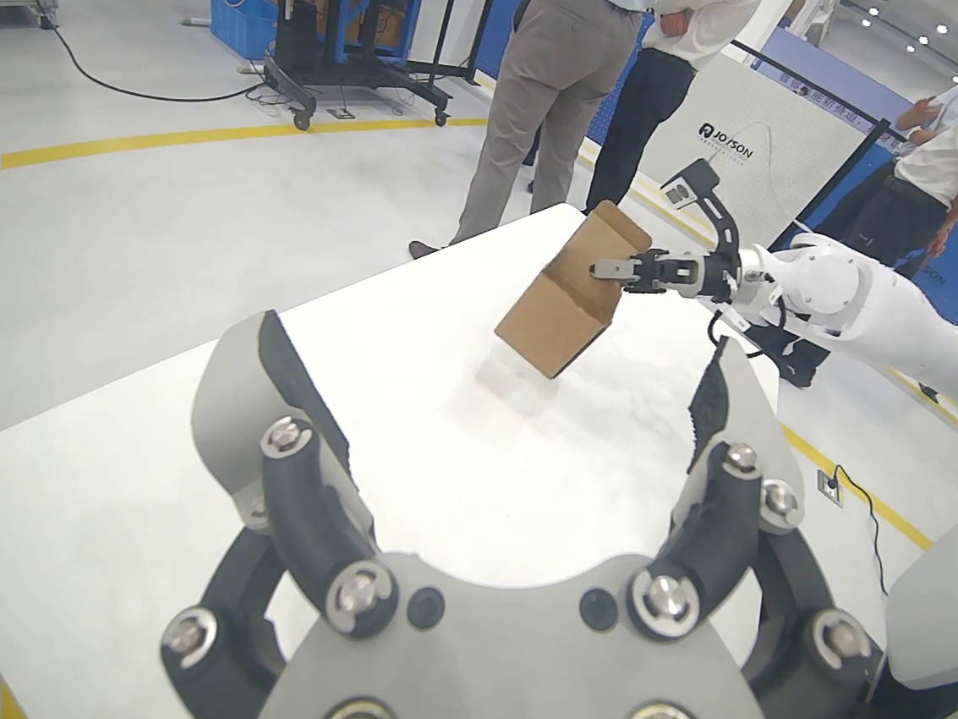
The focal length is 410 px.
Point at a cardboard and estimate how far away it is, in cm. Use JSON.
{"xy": [565, 308], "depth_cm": 43.2}
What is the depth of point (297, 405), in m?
0.086
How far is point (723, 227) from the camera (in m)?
0.449
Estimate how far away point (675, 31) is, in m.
1.453
